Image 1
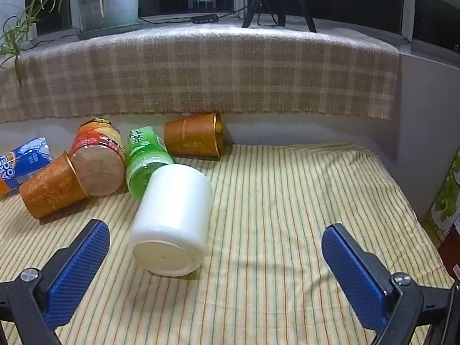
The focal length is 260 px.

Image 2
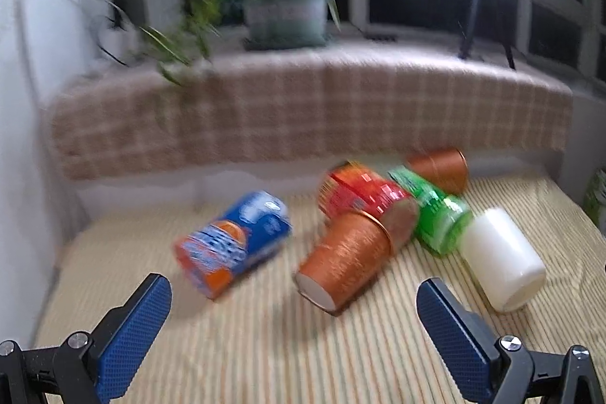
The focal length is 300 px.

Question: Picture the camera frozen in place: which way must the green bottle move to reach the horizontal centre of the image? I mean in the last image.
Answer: Left.

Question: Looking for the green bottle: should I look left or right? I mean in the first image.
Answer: Left.

